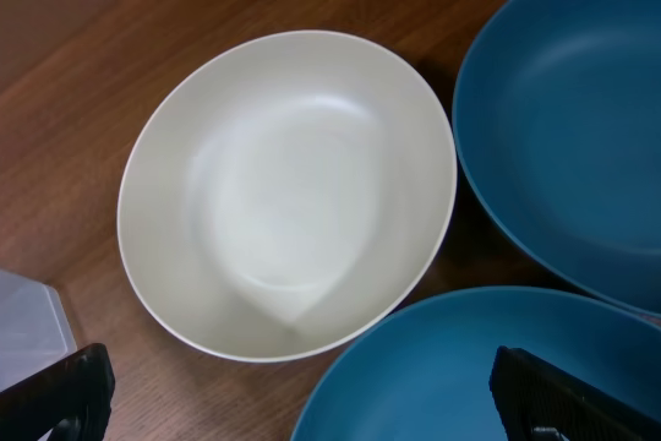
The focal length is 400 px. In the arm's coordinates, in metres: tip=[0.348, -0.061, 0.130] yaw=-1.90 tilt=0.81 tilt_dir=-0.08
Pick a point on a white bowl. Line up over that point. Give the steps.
White bowl: pixel (289, 179)
Where the gripper would land: (367, 364)
Gap right in the image ≈ -0.054 m
Gap up in the image ≈ 0.121 m
Image right, in the arm's axes = (cos(yaw), sin(yaw)) = (cos(-1.90), sin(-1.90)) = (-0.323, -0.946)
Image up, in the arm's axes = (-sin(yaw), cos(yaw)) = (0.946, -0.323)
Move = gap right × image right + gap up × image up = -0.054 × (-0.323, -0.946) + 0.121 × (0.946, -0.323) = (0.132, 0.012) m
Goal = tip + move = (0.348, -0.061) + (0.132, 0.012) = (0.480, -0.049) m
Length of the move = √(0.132² + 0.012²) = 0.133 m
Lined up before the move (within 0.02 m)? 0.133 ≥ 0.02, so no
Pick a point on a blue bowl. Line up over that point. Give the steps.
Blue bowl: pixel (580, 109)
Where the gripper would land: (367, 364)
Gap right in the image ≈ 0.133 m
Gap up in the image ≈ 0.148 m
Image right, in the arm's axes = (cos(yaw), sin(yaw)) = (cos(-1.90), sin(-1.90)) = (-0.323, -0.946)
Image up, in the arm's axes = (-sin(yaw), cos(yaw)) = (0.946, -0.323)
Move = gap right × image right + gap up × image up = 0.133 × (-0.323, -0.946) + 0.148 × (0.946, -0.323) = (0.097, -0.174) m
Goal = tip + move = (0.348, -0.061) + (0.097, -0.174) = (0.445, -0.235) m
Length of the move = √(0.097² + (-0.174)²) = 0.199 m
Lined up before the move (within 0.02 m)? 0.199 ≥ 0.02, so no
